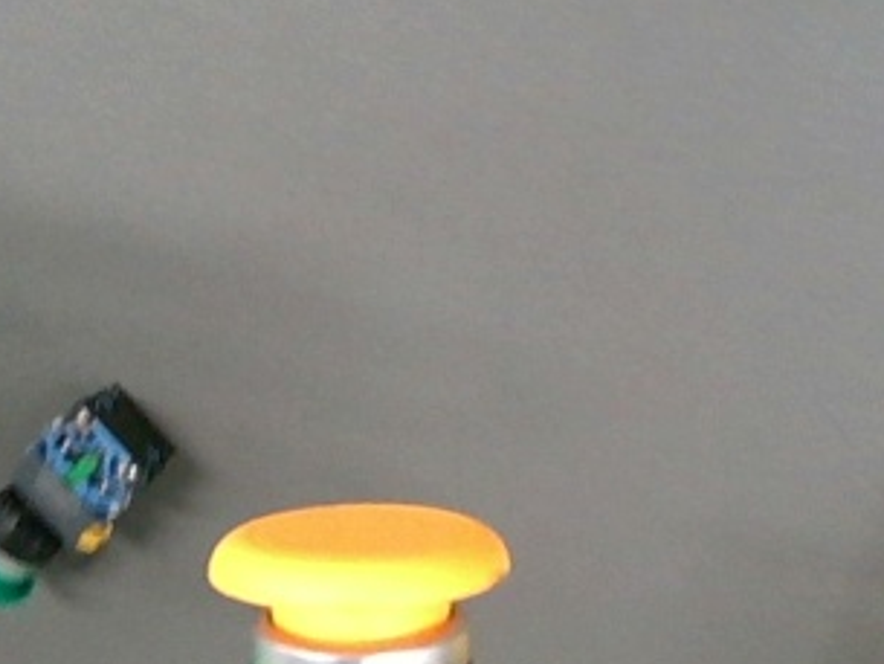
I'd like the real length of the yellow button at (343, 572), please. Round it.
0.04 metres

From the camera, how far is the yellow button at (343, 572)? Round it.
0.14 metres

